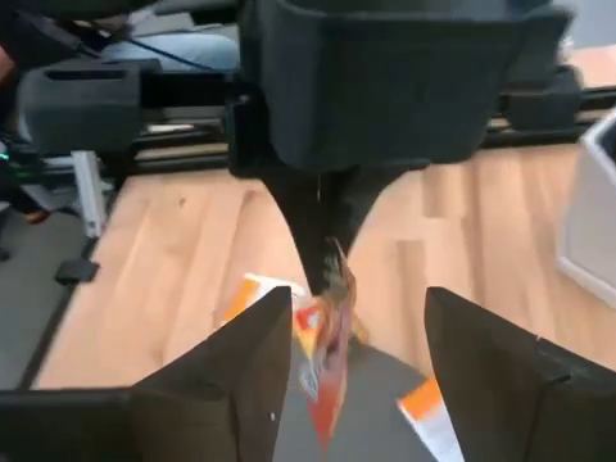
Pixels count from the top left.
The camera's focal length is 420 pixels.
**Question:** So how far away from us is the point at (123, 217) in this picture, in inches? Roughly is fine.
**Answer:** 23

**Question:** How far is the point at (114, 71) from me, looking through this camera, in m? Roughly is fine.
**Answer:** 0.12

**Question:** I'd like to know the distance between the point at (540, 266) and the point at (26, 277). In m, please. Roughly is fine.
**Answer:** 1.87

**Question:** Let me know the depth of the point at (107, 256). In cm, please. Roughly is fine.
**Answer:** 55

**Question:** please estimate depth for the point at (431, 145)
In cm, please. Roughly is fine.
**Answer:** 9

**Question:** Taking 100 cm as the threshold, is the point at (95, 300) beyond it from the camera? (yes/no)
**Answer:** No.

